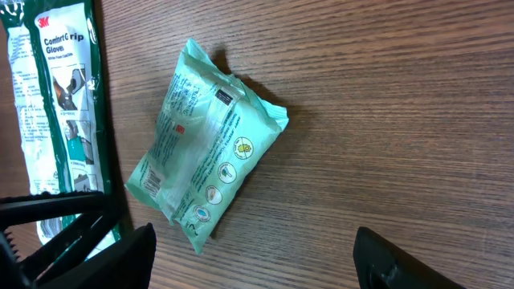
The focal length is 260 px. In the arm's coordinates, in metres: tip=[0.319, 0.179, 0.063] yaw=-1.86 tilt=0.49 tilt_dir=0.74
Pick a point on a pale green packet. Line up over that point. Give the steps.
Pale green packet: at (220, 125)
Spot straight below the gripper: (304, 180)
Offset right in the image: about -0.044 m
Offset up in the image: about 0.034 m
Image right, in the arm's axes = (cos(yaw), sin(yaw)) = (cos(-1.86), sin(-1.86)) = (-0.285, -0.958)
Image up, in the arm's axes = (-sin(yaw), cos(yaw)) = (0.958, -0.285)
Move = offset right * image right + offset up * image up = -0.044 * (-0.285, -0.958) + 0.034 * (0.958, -0.285) = (0.045, 0.032) m
New position = tip + move = (0.319, 0.179) + (0.045, 0.032) = (0.364, 0.211) m
Length of the move = sqrt(0.045^2 + 0.032^2) = 0.055 m
Lined up before the move (within 0.02 m)? 0.055 >= 0.02, so no
